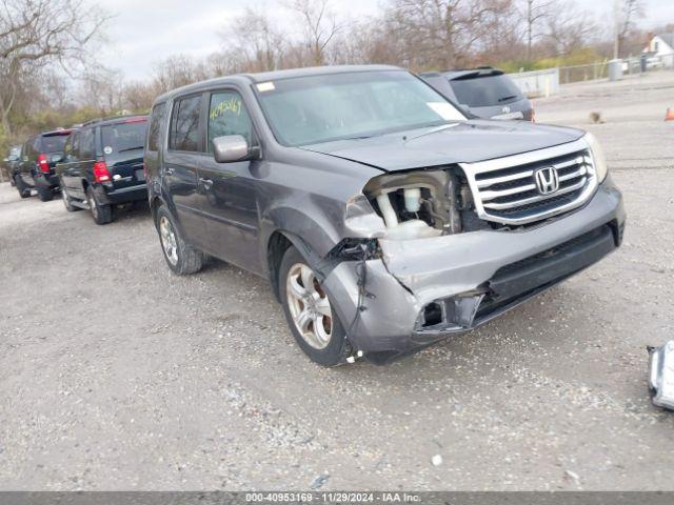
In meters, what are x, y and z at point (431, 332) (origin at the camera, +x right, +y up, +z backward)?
(0.49, -0.42, -3.18)

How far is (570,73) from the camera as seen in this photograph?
44406 millimetres

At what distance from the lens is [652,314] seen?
4.20m

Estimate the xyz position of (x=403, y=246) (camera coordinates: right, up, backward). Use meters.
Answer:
(0.35, 0.03, -3.18)

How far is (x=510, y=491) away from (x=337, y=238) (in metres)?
1.50

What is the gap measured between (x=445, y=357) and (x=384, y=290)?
3.45 feet

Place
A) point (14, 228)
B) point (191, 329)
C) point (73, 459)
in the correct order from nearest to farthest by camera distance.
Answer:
point (73, 459) → point (191, 329) → point (14, 228)

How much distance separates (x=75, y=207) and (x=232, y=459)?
11.3m

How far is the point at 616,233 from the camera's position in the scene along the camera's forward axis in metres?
3.94

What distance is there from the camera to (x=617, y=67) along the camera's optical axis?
37.9 metres

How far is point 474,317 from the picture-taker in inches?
128

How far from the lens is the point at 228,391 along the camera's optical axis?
387 cm

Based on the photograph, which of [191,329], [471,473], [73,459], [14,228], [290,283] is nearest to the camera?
[471,473]

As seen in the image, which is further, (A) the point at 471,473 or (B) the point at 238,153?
(B) the point at 238,153

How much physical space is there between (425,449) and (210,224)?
2.85 m

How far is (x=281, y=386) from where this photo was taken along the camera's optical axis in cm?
385

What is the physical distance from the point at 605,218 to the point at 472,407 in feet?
4.77

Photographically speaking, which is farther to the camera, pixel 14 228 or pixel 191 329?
pixel 14 228

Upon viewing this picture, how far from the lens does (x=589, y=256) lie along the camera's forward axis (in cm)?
368

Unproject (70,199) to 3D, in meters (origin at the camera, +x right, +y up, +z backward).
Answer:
(-5.48, 1.09, -12.62)

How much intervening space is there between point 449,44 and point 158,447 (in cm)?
3587

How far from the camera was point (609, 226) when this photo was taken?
12.8 ft

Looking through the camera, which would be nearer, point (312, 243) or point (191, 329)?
point (312, 243)
